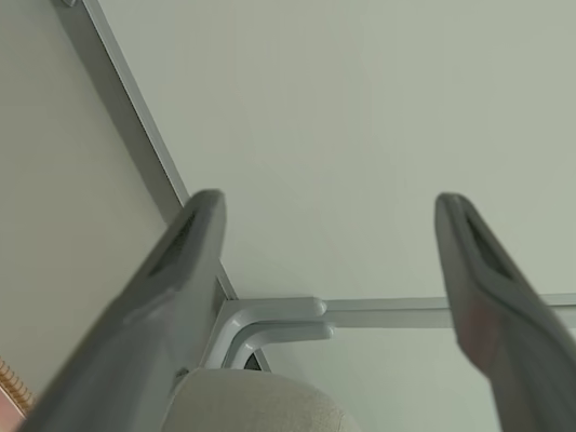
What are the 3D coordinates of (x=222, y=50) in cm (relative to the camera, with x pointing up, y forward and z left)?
(21.5, 68.5, 8.3)

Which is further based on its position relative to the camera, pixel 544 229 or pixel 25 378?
pixel 544 229

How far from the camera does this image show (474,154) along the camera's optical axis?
2.270 ft

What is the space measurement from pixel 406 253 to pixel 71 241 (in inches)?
19.34

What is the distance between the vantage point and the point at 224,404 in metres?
0.68

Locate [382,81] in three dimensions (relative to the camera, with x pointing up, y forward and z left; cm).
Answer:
(17.1, 66.2, -12.0)

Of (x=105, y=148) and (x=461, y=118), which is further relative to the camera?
(x=105, y=148)

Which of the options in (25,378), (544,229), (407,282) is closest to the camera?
(25,378)

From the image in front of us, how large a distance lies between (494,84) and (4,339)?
649mm

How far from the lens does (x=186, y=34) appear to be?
0.68 metres

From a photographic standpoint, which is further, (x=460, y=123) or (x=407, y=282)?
(x=407, y=282)

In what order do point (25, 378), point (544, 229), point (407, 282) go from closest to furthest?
1. point (25, 378)
2. point (544, 229)
3. point (407, 282)

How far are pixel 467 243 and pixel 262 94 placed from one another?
63.8cm

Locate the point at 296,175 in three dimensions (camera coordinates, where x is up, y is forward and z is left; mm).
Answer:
(60, 779, -15)

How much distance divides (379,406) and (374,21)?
0.79 m

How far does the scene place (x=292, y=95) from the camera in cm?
70.4

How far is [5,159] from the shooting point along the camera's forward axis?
0.64 m

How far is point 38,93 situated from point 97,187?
0.16 m

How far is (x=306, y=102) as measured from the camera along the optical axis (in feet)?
2.31

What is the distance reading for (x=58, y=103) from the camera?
0.73 meters

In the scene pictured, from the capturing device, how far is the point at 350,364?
1018 millimetres

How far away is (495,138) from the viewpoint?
671mm

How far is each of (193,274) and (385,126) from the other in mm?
635
